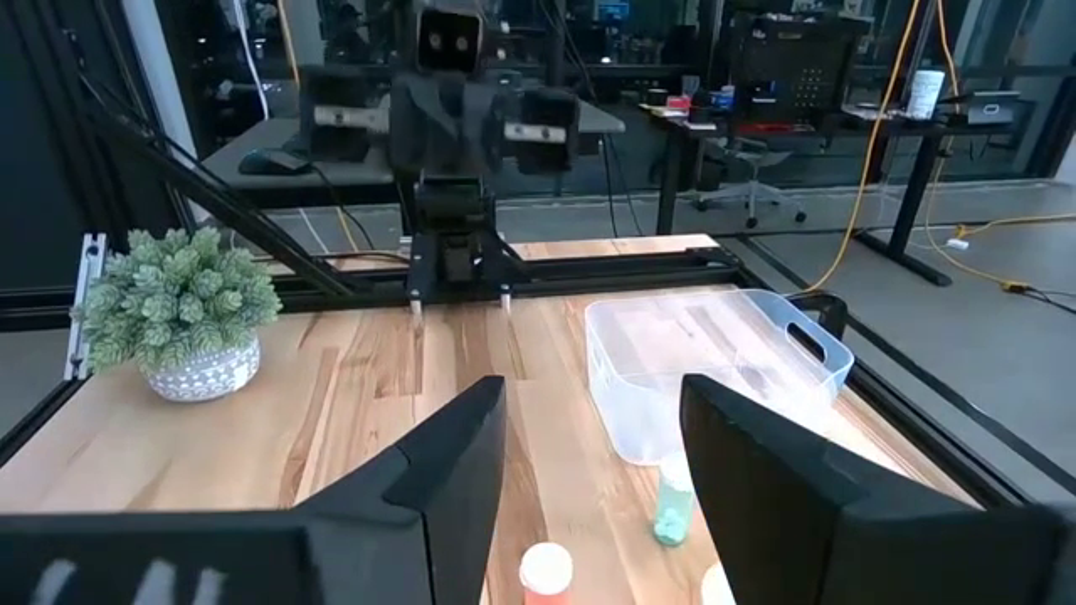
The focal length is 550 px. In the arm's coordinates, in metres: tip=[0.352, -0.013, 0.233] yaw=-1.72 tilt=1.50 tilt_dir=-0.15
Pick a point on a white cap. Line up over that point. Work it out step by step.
White cap: at (547, 557)
Going straight down, the gripper lands: below the picture
Offset right in the picture ≈ -0.011 m
Offset up in the picture ≈ 0.099 m
Picture right, in the arm's axes = (cos(yaw), sin(yaw)) = (cos(-1.72), sin(-1.72)) = (-0.149, -0.989)
Picture up, in the arm's axes = (-sin(yaw), cos(yaw)) = (0.989, -0.149)
Move = offset right · picture right + offset up · picture up = -0.011 · (-0.149, -0.989) + 0.099 · (0.989, -0.149) = (0.100, -0.004) m
New position = tip + move = (0.352, -0.013) + (0.100, -0.004) = (0.452, -0.017) m
Distance to move = √(0.100² + (-0.004)²) = 0.100 m
Lined up before the move (within 0.02 m)? 0.100 ≥ 0.02, so no
